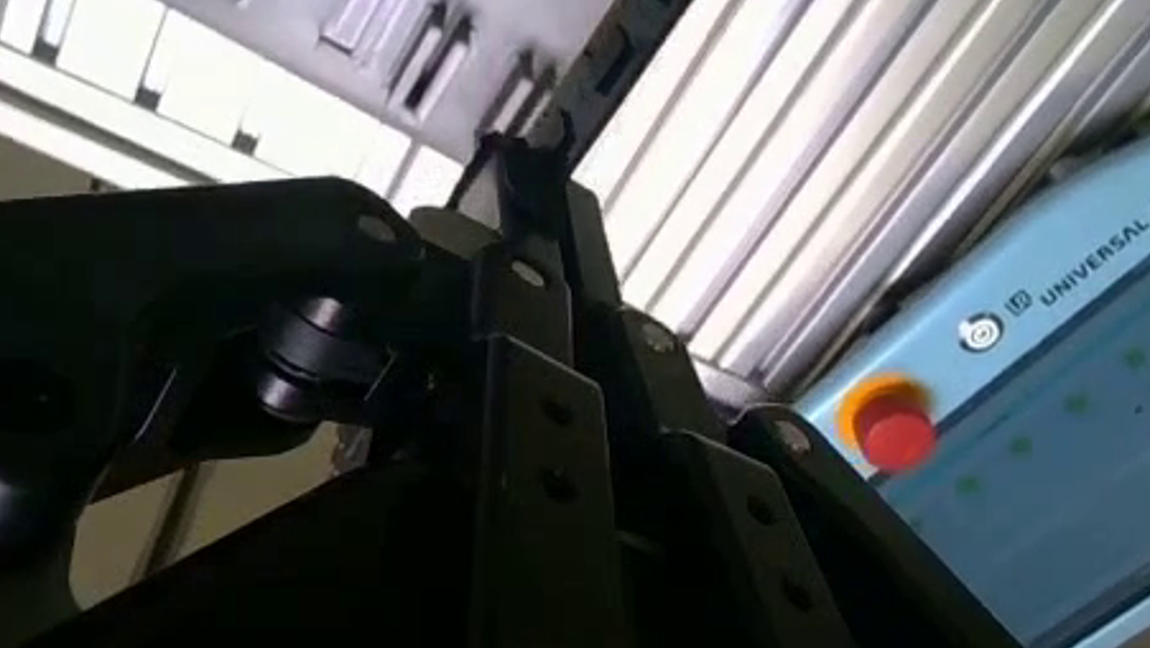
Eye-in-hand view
In reality, the red button at (896, 432) is 29mm wide.
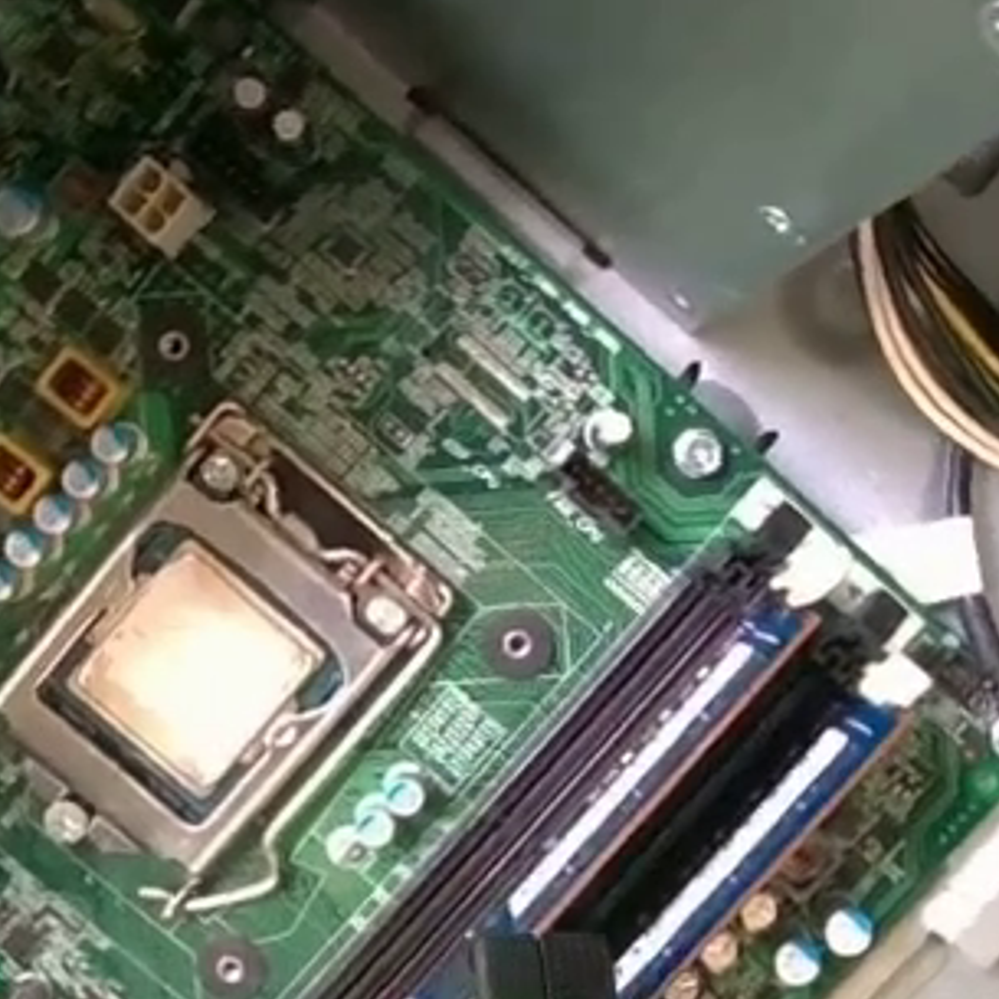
In reality, the CPU socket at (257, 620) is 66mm wide.
